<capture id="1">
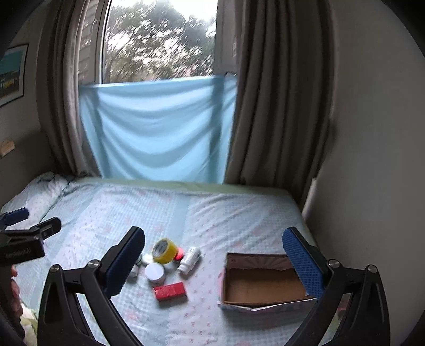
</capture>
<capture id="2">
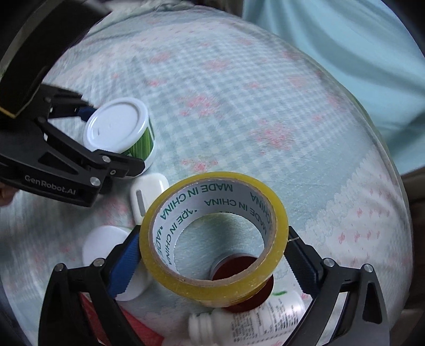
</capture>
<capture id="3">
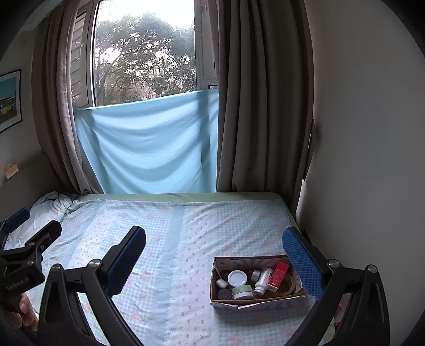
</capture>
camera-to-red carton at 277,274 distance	18.1 inches
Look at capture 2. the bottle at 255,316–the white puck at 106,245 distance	5.5 inches
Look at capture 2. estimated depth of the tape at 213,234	6.1 inches
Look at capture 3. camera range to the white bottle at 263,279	19.1 inches
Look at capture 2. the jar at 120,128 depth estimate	4.7 inches
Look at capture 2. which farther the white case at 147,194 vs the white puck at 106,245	the white case
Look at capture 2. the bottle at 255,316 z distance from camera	3.9 inches
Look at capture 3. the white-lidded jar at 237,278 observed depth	19.7 inches
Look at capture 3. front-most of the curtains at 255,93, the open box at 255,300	the open box
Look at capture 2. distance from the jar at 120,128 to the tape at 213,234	5.3 inches
